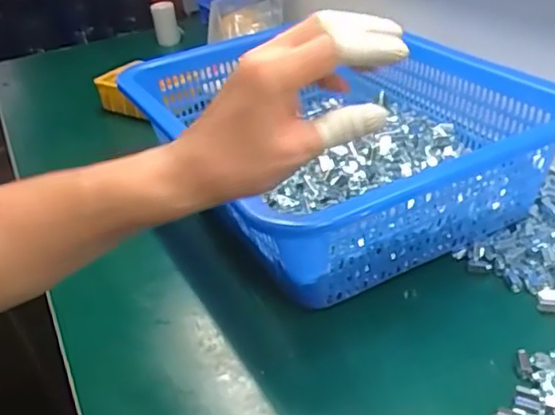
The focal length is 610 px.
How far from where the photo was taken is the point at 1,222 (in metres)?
0.376

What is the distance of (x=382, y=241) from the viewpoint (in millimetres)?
527

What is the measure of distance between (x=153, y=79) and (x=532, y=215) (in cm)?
48.9

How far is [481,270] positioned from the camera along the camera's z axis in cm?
57.9

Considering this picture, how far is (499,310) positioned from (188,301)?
288 mm

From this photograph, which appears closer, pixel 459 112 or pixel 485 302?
pixel 485 302

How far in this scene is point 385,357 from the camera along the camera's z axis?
0.511 metres

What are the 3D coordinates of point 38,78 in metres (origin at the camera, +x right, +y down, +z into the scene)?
(-0.488, -0.263, 1.249)

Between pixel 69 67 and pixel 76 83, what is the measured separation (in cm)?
3.5

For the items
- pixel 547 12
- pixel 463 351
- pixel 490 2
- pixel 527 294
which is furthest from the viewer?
pixel 490 2

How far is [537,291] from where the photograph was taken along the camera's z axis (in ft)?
1.796

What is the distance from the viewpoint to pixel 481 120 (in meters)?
0.687

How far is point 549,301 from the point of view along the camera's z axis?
1.743 ft

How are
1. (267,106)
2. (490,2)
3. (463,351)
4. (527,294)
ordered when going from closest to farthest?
(267,106)
(463,351)
(527,294)
(490,2)

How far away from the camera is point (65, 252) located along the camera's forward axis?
38.0 cm

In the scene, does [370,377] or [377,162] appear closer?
[370,377]

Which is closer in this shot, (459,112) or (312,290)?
(312,290)

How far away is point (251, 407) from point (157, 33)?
3.371ft

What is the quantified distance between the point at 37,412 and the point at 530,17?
3.379ft

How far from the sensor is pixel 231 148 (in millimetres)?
351

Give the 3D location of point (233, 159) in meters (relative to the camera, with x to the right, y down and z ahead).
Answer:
(-0.025, -0.028, 0.354)

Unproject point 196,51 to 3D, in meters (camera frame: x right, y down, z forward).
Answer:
(-0.107, -0.204, 0.803)

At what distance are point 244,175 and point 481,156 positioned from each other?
23.2cm
